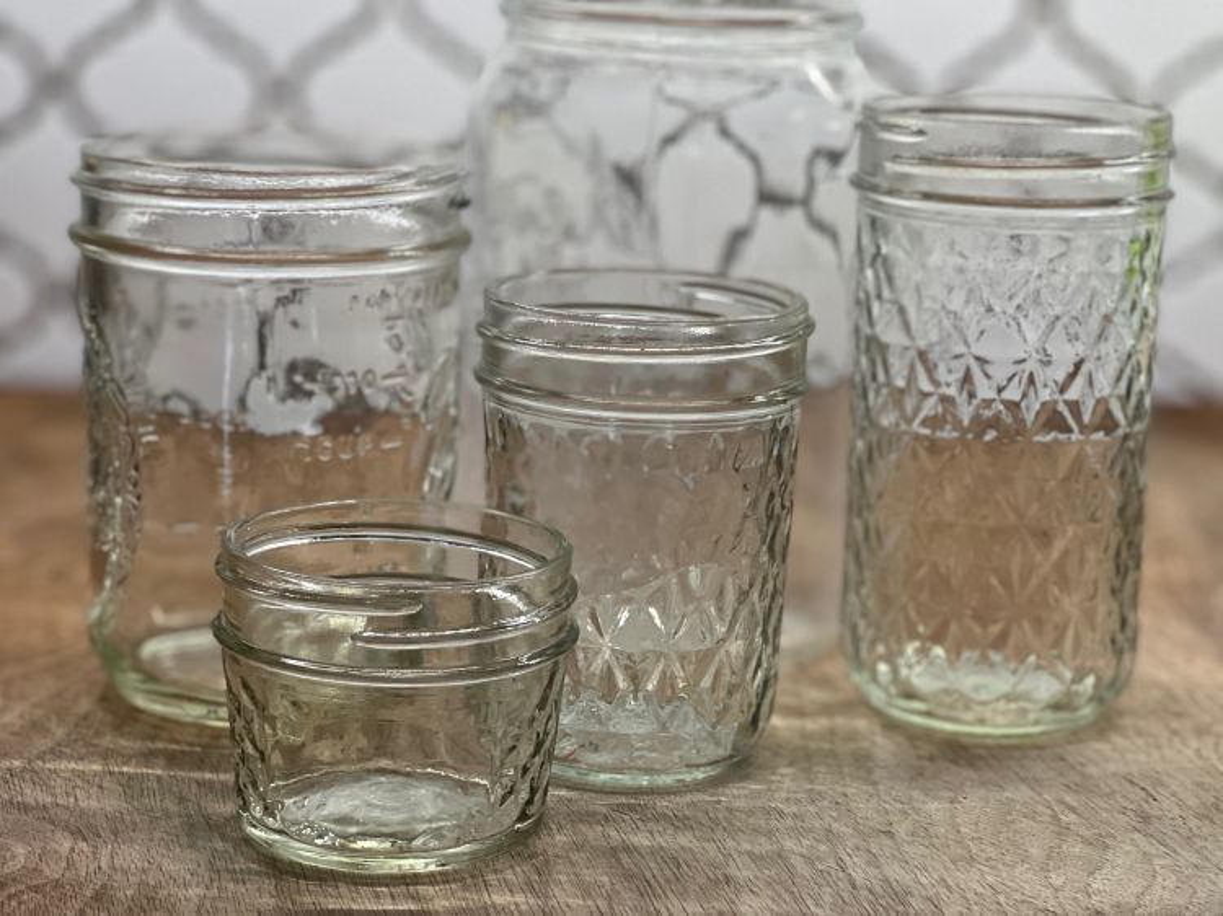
<question>Width of the clear glass at column 1000, row 405 greater than 11 centimeters?</question>
<answer>No.</answer>
<question>Before I go further, how long is the clear glass at column 1000, row 405? Reply in plain English.</question>
<answer>Around 13.3 centimeters, longest side.</answer>
<question>the depth at the clear glass at column 1000, row 405? Reply in plain English.</question>
<answer>The camera is 64.9 centimeters from the clear glass at column 1000, row 405.</answer>
